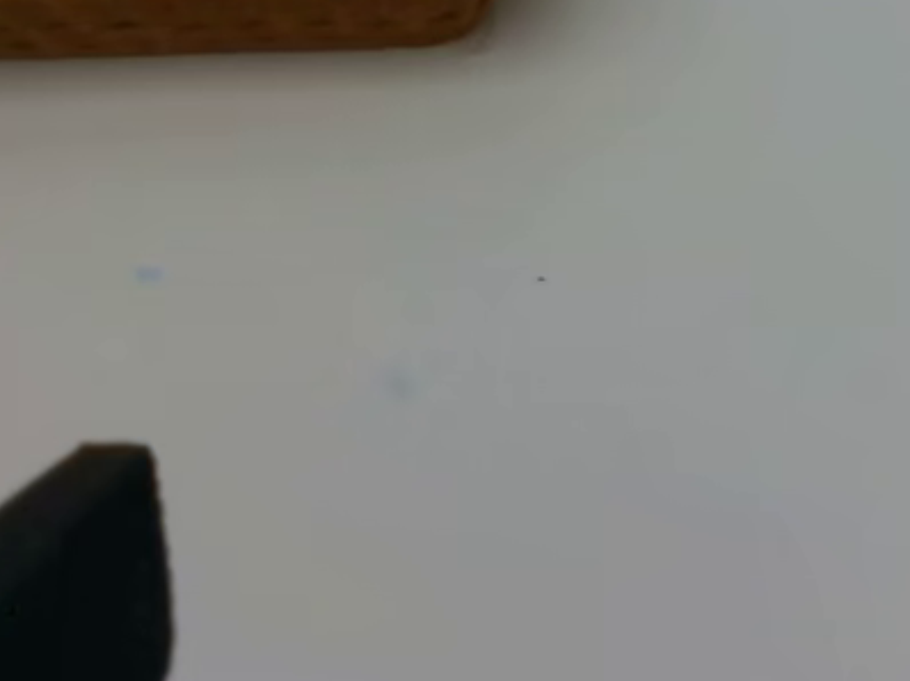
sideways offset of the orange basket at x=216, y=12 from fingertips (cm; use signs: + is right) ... -13.9
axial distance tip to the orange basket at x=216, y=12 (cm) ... 36.9
